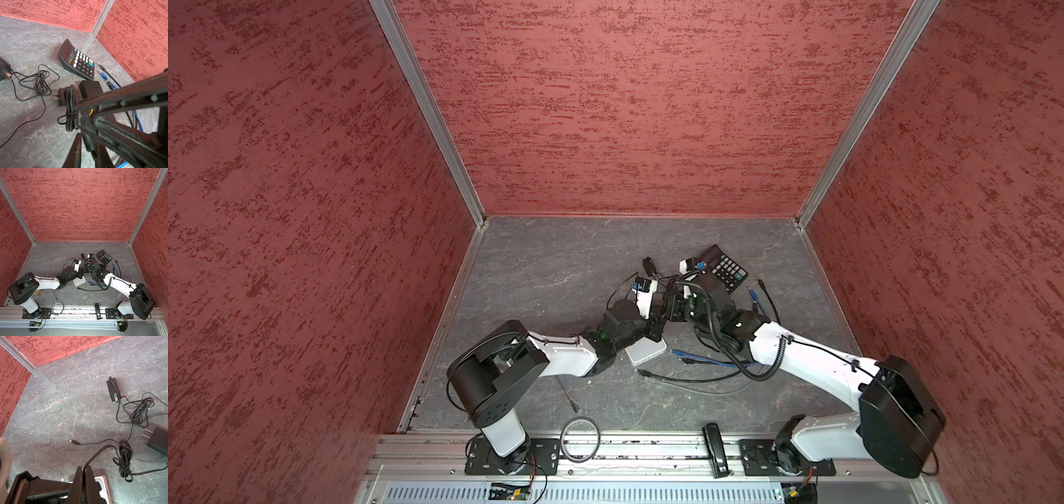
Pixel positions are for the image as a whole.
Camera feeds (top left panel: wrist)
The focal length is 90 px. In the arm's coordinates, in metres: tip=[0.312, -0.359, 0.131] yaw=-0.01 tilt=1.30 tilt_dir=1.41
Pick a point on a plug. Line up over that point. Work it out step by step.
Plug: at (89, 143)
Spot straight below the gripper: (87, 138)
Offset right in the picture ≈ -0.010 m (measured in the arm's xy plane; from this camera angle, the point appears right of the landing spot)
Offset up in the picture ≈ -0.012 m
Picture right, in the arm's axes = (cos(yaw), sin(yaw)) = (cos(-0.01), sin(-0.01)) = (1.000, -0.010)
Picture up, in the arm's axes = (-sin(yaw), cos(yaw)) = (0.010, 1.000)
Move = offset right * picture right + offset up * picture up = -0.010 * (1.000, -0.010) + (-0.012) * (0.010, 1.000) = (-0.010, -0.012) m
Target = tip + move = (0.312, -0.359) + (-0.010, -0.012) = (0.302, -0.371) m
Distance to move = sqrt((-0.010)^2 + (-0.012)^2) = 0.016 m
Lined up before moving (within 0.02 m)? 0.016 < 0.02, so yes
